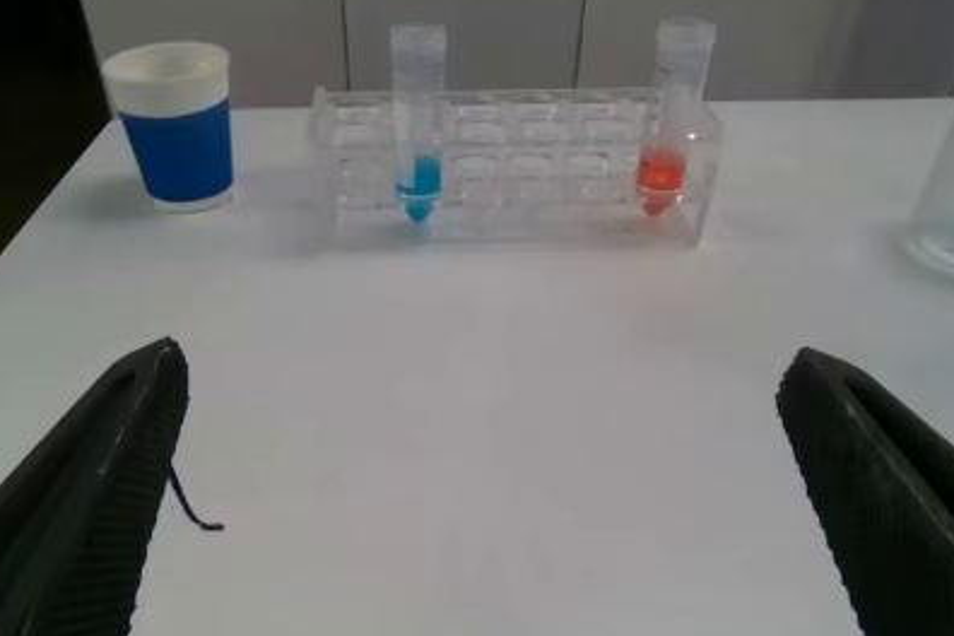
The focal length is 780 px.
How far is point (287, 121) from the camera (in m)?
0.638
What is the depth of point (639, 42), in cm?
124.5
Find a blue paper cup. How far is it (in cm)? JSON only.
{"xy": [169, 85], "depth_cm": 46.2}
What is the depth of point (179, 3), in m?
1.212
